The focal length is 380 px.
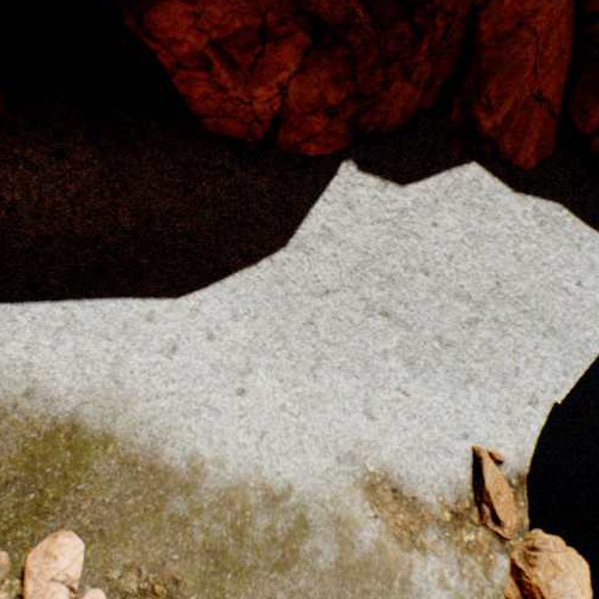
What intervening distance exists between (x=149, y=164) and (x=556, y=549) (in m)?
11.3

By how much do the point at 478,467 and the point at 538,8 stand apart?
10.9m

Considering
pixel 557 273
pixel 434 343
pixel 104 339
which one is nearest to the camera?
pixel 104 339

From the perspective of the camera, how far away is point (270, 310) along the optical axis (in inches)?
314

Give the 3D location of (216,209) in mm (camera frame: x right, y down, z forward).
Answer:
(-1843, -2000, 8169)

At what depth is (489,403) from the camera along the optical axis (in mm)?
9174

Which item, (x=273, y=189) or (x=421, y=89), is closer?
(x=273, y=189)

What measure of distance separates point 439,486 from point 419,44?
9.34m

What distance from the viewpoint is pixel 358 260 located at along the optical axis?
870cm

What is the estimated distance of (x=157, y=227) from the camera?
782 cm

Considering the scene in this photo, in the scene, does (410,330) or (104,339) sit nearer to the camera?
(104,339)

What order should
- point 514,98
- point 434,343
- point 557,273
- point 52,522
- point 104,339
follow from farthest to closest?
point 557,273 > point 514,98 > point 434,343 > point 104,339 > point 52,522

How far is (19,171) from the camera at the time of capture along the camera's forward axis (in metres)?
7.13

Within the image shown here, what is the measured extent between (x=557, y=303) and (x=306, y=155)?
7815 mm

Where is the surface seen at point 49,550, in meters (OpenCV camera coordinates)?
(-3.66, 3.64, 5.63)

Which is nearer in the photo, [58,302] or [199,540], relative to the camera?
[199,540]

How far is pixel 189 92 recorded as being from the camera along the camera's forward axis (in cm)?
801

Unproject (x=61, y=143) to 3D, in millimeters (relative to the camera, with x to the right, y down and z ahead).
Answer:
(-4894, -3219, 7348)

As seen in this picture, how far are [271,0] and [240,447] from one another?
8.95 m

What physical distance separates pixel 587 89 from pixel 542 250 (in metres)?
5.70

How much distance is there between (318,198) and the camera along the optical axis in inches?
342

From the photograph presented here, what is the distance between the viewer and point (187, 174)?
8.06m

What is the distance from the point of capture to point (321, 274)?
8415 millimetres
